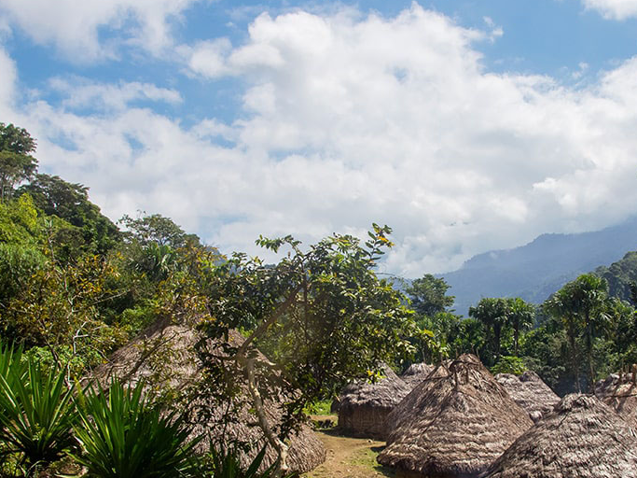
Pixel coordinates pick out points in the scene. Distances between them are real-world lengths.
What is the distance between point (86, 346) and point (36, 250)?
17324 millimetres

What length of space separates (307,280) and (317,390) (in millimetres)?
1560

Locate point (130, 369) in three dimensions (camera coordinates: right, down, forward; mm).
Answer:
(-3777, 2665, 13211)

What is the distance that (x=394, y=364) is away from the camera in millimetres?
9014

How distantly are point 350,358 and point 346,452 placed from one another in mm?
13960

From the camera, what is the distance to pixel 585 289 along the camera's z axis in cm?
3946

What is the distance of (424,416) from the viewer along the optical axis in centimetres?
1585

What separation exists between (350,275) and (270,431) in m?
2.13

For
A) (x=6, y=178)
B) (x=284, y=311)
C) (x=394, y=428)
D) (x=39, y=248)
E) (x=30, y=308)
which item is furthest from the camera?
(x=6, y=178)

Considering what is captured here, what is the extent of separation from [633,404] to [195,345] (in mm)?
11926

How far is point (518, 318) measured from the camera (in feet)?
167

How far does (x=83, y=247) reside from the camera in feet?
130

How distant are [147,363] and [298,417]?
5184 mm

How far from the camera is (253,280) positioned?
7962 millimetres

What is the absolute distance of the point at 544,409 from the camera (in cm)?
2142

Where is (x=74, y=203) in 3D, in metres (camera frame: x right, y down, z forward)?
(-21.93, -3.06, 61.13)

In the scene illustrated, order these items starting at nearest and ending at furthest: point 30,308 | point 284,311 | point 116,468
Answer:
point 116,468, point 284,311, point 30,308

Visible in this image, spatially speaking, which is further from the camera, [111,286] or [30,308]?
[111,286]

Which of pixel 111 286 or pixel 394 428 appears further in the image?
pixel 111 286

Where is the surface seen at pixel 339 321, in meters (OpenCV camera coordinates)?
(0.28, 1.05, 7.97)

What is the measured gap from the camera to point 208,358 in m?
8.54

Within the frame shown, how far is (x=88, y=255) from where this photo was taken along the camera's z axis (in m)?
15.1

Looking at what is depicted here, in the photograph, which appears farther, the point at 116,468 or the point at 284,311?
the point at 284,311
